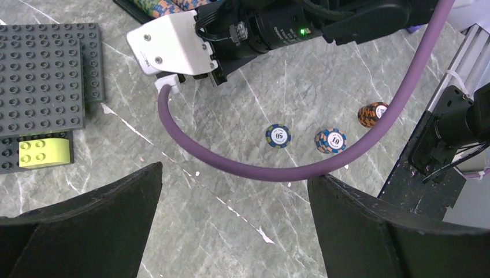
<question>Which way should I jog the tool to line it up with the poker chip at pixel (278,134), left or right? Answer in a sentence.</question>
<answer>Compared with the jaws, the poker chip at pixel (278,134) is off to the right.</answer>
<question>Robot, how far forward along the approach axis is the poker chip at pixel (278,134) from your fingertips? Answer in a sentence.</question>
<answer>Projected onto the approach axis, the distance from the fingertips to the poker chip at pixel (278,134) comes to 18.0cm.</answer>
